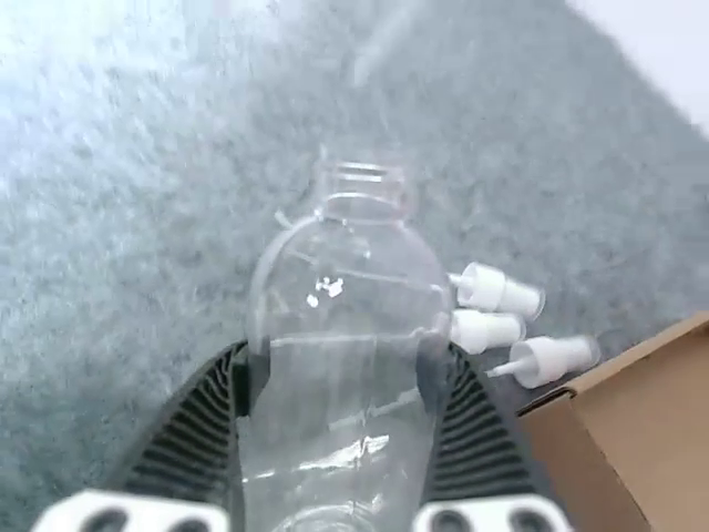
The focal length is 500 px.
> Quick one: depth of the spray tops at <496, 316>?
25.9 cm
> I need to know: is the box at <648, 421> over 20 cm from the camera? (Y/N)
Y
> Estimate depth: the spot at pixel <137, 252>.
24.0 cm
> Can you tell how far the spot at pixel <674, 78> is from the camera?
41.7 cm
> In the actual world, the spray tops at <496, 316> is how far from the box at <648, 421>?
9.3 cm
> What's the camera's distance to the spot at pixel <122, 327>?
22.2 cm
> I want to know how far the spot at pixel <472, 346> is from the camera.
24.6 cm
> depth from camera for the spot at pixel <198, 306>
23.4 cm
